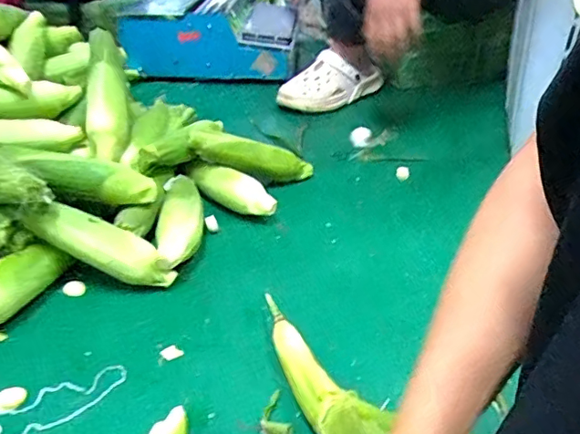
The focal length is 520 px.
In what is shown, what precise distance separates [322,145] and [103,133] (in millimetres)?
427

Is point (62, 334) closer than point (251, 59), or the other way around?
point (62, 334)

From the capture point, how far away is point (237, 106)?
4.113 ft

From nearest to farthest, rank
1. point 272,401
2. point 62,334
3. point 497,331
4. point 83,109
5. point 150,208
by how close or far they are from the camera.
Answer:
point 497,331
point 272,401
point 62,334
point 150,208
point 83,109

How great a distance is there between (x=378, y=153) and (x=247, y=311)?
1.636ft

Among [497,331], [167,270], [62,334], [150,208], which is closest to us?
[497,331]

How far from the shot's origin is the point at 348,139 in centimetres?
104.2

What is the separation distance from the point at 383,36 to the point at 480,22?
1.426ft

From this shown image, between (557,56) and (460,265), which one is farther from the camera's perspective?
(557,56)

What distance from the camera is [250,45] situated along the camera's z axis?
4.269ft

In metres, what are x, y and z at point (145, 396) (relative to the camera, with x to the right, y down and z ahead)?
(-0.148, 0.183, 0.531)

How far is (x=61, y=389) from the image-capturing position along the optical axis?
1.730ft

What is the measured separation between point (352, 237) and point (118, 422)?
0.414 m

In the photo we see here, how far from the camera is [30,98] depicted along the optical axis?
2.421 ft

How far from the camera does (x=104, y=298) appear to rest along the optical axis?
0.650 m

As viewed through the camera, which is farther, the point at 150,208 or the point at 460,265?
the point at 150,208

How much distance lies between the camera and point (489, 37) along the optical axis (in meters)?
1.294

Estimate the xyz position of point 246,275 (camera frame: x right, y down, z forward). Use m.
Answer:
(-0.057, 0.077, 0.685)

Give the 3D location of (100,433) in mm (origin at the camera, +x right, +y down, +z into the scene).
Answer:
(-180, 206, 493)

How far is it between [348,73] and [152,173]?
0.630 metres

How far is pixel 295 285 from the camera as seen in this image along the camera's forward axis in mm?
688

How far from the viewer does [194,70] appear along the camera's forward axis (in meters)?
1.309

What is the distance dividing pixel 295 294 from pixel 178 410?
23.3 centimetres
